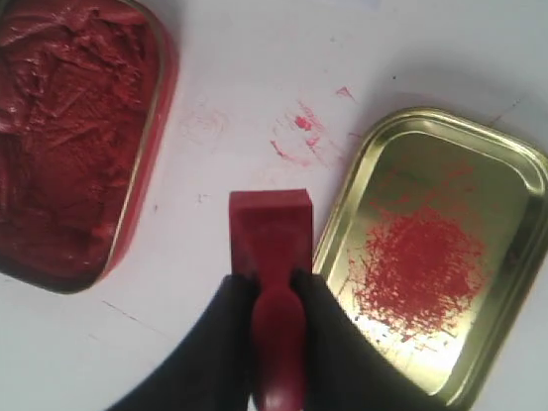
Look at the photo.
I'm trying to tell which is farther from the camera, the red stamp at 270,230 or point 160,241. It would be point 160,241.
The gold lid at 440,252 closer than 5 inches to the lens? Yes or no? No.
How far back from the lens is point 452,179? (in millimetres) Point 452,179 sits about 208 millimetres away.
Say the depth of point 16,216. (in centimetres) 23.2 centimetres, roughly.
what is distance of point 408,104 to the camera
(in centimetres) Close to 20.4 centimetres.
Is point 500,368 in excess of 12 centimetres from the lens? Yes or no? Yes.
